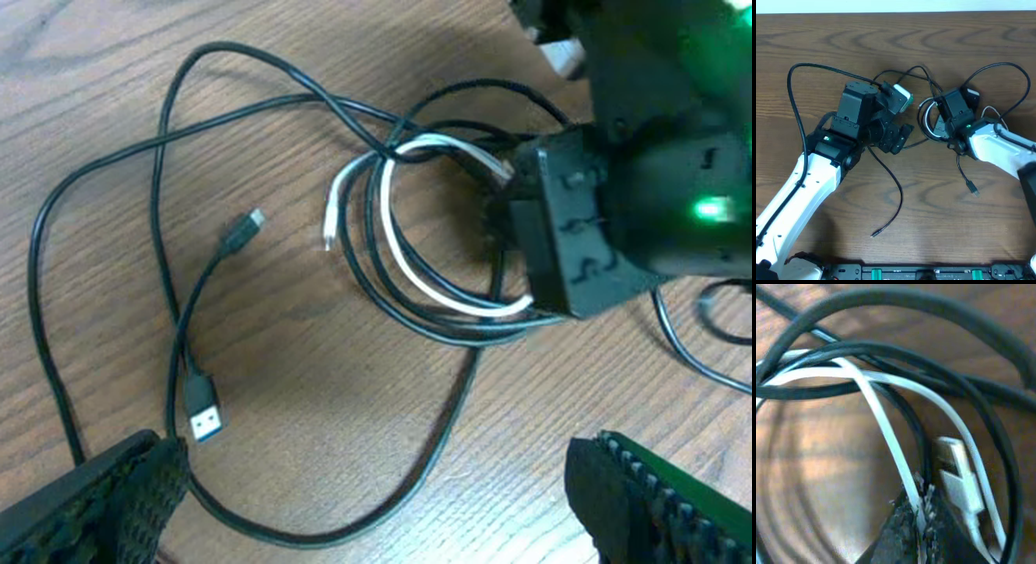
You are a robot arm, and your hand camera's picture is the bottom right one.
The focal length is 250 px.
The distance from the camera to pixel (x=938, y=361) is 4.1 inches.
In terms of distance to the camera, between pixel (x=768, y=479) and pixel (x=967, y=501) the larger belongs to pixel (x=768, y=479).
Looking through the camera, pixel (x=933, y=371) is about 3.8 inches away.
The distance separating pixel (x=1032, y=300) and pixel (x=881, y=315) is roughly 2.5 inches.
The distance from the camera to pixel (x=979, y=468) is 3.7 inches.
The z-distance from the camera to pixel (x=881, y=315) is 4.4 inches.
